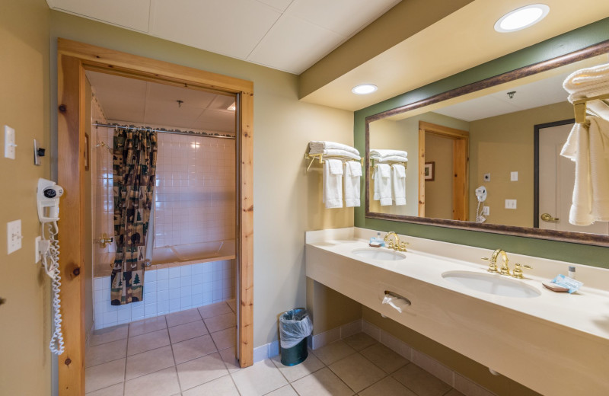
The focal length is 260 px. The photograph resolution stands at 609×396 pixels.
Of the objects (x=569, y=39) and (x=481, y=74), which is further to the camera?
(x=481, y=74)

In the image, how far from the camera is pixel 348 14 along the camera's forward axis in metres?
1.42

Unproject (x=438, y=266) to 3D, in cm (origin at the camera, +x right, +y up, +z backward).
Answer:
(79, -41, -156)

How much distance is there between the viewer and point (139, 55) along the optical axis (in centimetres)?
159

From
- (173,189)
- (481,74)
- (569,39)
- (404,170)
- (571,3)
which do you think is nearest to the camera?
(571,3)

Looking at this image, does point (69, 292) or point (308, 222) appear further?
point (308, 222)

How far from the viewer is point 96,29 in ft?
4.86

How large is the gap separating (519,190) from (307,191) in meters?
1.40

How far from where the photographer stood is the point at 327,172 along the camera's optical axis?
212cm

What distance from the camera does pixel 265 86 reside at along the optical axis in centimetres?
202

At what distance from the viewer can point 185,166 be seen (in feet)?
12.3

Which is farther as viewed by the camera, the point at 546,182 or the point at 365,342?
the point at 365,342

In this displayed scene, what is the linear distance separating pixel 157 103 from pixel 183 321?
2.26 m

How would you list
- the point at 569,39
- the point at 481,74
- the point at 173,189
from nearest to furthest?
the point at 569,39, the point at 481,74, the point at 173,189

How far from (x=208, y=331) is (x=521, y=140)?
281 centimetres

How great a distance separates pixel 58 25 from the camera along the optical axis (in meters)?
1.39

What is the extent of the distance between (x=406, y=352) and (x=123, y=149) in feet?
10.8

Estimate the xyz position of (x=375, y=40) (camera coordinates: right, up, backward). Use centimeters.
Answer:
(40, 88, -147)

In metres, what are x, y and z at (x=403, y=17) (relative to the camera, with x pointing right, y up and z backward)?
(0.49, 0.90, -1.32)

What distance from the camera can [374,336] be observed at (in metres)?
2.37

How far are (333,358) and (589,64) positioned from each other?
234cm

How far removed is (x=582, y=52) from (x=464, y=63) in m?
0.50

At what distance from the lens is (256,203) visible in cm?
201
